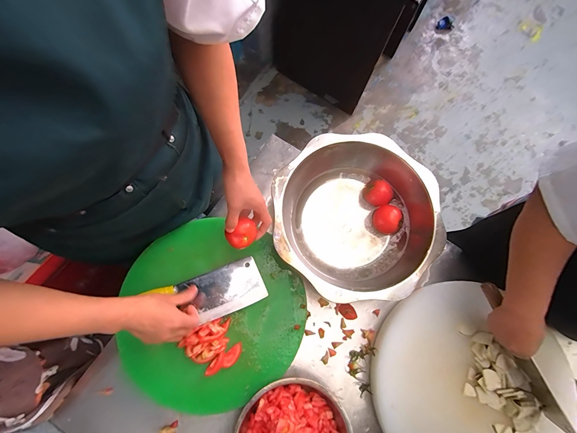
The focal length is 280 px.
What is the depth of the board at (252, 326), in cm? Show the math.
Edges: (208, 217), (208, 415)
True size: about 41.7 cm
Size in the image = 415 - 217 = 198 px
Distance = focal length * true size / size in the image = 280 * 41.7 / 198 = 59.0 cm
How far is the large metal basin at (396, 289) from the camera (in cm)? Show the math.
Edges: (273, 224), (443, 225)
True size: about 40.7 cm
Size in the image = sqrt((443 - 273)^2 + (225 - 224)^2) = 170 px
Distance = focal length * true size / size in the image = 280 * 40.7 / 170 = 67.0 cm
